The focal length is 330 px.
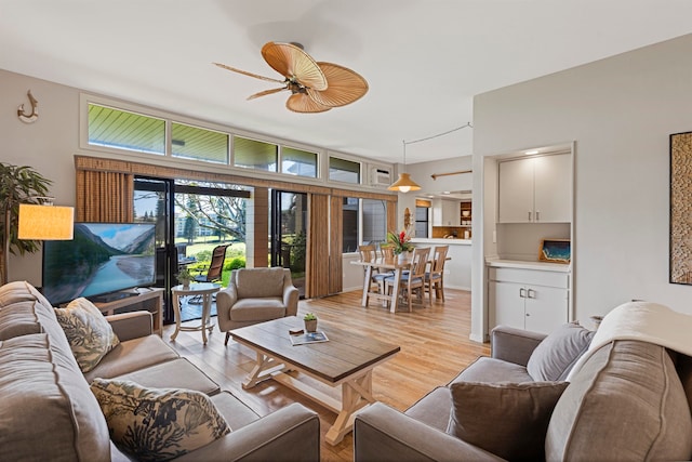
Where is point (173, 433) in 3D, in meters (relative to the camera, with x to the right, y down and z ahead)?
(-0.52, 0.61, 1.00)

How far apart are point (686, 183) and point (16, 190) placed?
5.70 meters

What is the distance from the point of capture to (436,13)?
2.30m

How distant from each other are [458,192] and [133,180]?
6030mm

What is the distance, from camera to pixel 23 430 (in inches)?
29.0

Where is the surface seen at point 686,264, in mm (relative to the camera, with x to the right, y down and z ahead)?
(2658, 262, 2564)

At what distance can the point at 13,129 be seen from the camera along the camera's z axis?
3195mm

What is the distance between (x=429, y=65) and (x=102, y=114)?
12.0 feet

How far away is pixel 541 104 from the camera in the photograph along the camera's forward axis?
3322 mm

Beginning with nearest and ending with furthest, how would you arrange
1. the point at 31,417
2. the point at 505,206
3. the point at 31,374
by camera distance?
the point at 31,417 < the point at 31,374 < the point at 505,206

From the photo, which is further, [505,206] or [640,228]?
[505,206]

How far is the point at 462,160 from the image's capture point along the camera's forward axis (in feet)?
22.5

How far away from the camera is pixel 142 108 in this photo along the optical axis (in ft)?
13.1

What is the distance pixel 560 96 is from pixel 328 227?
13.5 ft

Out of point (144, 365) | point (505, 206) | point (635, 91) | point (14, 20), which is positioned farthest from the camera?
point (505, 206)

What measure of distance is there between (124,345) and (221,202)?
406cm

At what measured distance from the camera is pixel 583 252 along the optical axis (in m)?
3.09

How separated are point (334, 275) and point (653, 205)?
4.72 m

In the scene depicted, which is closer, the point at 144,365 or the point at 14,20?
the point at 144,365

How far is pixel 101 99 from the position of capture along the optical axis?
3.71 meters

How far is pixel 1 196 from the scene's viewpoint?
2.87 metres

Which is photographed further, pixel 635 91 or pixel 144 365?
pixel 635 91

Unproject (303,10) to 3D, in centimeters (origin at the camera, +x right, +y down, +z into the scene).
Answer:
(-30, -153, 228)
